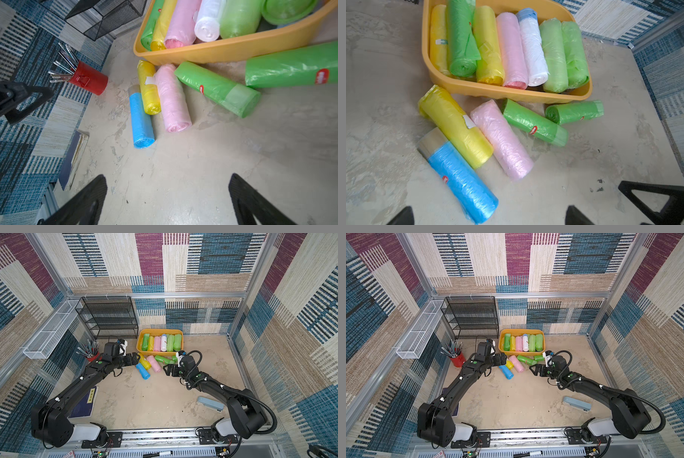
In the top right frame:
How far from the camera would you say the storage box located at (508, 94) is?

28.9 centimetres

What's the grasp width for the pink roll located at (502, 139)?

4.2 centimetres

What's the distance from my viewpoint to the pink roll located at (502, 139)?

27.6 centimetres

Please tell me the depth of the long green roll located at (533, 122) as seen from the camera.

31.4 centimetres

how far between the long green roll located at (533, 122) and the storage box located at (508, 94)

7.3 centimetres

